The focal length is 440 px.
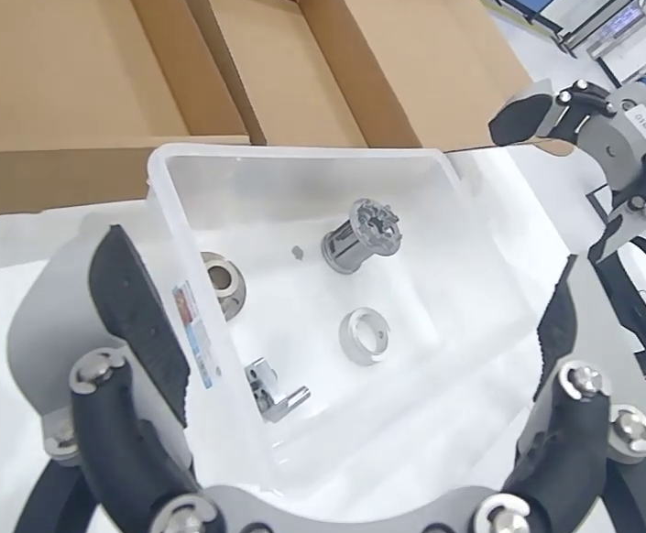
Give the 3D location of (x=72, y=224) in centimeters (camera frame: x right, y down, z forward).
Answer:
(-17.6, -2.9, 30.6)

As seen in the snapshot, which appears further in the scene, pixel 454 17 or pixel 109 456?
pixel 454 17

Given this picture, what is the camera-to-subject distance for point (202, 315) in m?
0.231

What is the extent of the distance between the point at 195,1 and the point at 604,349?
0.436 m

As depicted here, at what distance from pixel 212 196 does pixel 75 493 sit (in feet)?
0.867

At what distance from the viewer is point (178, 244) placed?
0.781ft

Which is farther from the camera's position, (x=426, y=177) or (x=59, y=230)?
(x=426, y=177)

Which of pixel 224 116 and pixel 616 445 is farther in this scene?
pixel 224 116

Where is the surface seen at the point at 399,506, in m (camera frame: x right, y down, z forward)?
(0.062, 0.193, 0.357)

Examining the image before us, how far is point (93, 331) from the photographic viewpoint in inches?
3.32

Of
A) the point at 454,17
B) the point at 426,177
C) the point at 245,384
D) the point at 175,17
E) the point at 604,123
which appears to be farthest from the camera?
the point at 454,17

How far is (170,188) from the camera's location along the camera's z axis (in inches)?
9.70

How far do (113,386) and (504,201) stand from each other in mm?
709

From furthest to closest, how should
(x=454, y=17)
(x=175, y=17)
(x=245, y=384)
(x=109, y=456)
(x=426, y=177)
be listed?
(x=454, y=17), (x=426, y=177), (x=175, y=17), (x=245, y=384), (x=109, y=456)

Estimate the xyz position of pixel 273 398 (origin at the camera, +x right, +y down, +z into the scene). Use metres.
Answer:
(-0.035, 0.095, 0.320)

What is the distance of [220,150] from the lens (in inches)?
11.25

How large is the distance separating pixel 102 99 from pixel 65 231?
0.389 ft

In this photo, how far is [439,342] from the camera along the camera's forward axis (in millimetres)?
461

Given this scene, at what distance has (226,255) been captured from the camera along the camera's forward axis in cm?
36.5

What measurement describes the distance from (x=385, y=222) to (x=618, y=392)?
32.2 cm

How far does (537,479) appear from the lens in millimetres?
69

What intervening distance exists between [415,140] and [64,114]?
0.350m

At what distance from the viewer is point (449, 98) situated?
57.2 centimetres
